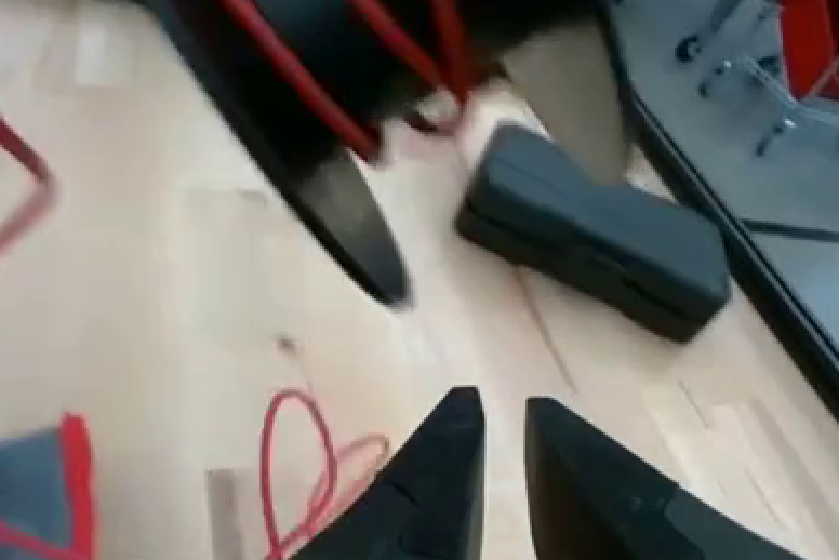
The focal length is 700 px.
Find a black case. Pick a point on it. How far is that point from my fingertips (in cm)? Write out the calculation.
Where the fingertips would meet: at (508, 421), depth ~ 10.9 cm
Black case: at (613, 241), depth ~ 37.8 cm
Forward = object depth - fingertip depth = 37.8 - 10.9 = 26.9 cm
Right of the fingertips ~ 8.3 cm
Down from the fingertips ~ -5.1 cm
Total distance = sqrt(forward**2 + right**2 + down**2) = sqrt(26.9**2 + 8.3**2 + (-5.1)**2) = 28.6 cm
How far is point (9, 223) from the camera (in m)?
0.29
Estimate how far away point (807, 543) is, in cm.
33.3
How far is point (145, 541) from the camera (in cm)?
22.3
